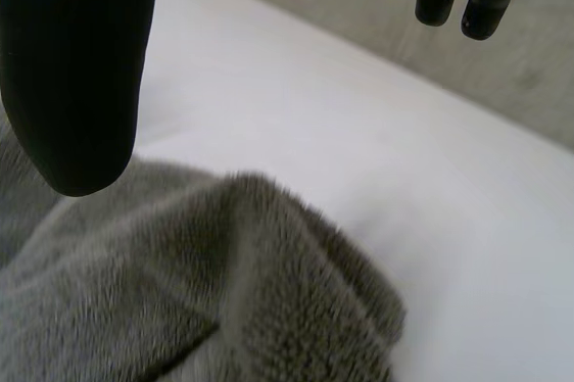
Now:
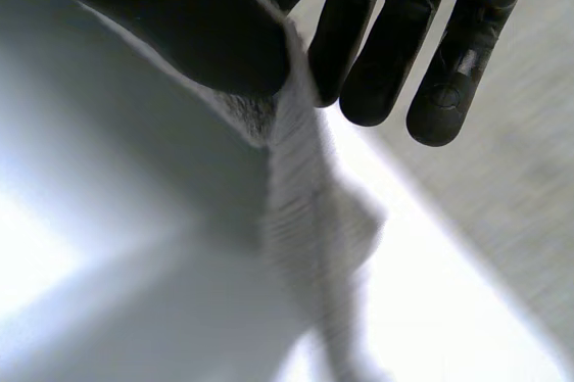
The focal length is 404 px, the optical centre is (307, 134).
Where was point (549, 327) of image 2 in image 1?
out of view
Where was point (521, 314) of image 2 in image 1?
out of view
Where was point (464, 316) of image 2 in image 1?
out of view
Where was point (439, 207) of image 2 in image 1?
out of view
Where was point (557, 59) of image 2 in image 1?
out of view
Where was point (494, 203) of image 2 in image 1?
out of view
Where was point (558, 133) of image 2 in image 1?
out of view
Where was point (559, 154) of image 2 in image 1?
out of view
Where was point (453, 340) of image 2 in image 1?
out of view
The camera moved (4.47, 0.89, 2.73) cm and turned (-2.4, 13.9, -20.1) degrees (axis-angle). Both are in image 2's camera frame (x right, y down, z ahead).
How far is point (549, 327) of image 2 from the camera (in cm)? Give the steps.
Same point in image 1: out of view, so can't triangulate
Depth ~ 57.9 cm
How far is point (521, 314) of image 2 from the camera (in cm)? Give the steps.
Same point in image 1: out of view, so can't triangulate
Depth ~ 59.5 cm
